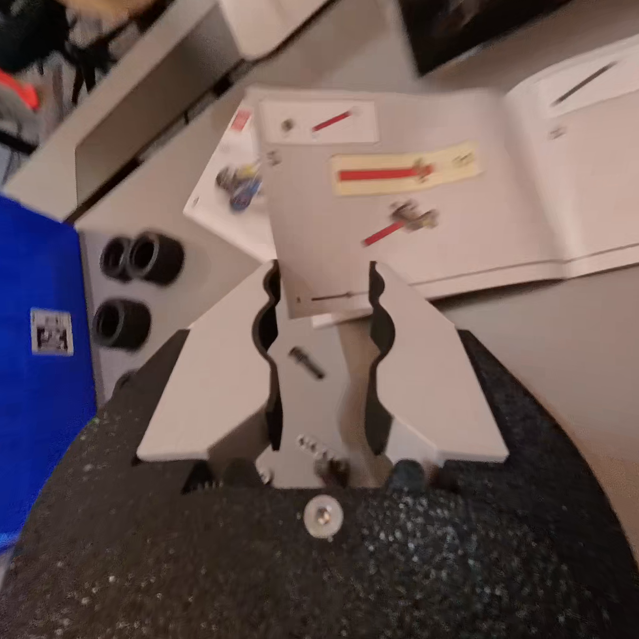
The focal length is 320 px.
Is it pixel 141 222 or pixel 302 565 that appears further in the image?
pixel 141 222

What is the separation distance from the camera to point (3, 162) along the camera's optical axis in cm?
241.2

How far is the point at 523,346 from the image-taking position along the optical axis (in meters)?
0.143

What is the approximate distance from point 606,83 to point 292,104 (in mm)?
147

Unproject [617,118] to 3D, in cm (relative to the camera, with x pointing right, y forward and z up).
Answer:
(13.5, 13.4, 9.1)

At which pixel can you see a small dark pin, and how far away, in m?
(306,362), 0.191 m

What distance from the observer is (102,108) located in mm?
367

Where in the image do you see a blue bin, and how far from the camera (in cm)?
(8, 329), 25.0 cm

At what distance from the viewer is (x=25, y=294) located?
272 millimetres

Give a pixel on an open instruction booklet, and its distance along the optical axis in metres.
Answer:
(419, 198), 0.151 metres

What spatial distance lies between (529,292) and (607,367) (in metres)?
0.041

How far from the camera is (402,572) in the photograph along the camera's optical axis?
4.7 centimetres

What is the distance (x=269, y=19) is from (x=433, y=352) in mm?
314

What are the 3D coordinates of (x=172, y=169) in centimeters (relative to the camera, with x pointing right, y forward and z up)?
(-13.4, 28.6, 13.9)

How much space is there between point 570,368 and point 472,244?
0.067m

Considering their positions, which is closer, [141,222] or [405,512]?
[405,512]

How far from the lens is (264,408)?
0.239ft

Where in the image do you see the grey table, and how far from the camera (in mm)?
[562, 350], 136 mm

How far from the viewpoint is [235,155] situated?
0.242 metres

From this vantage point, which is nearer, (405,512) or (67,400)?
(405,512)

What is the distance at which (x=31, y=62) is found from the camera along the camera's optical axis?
4.991 feet
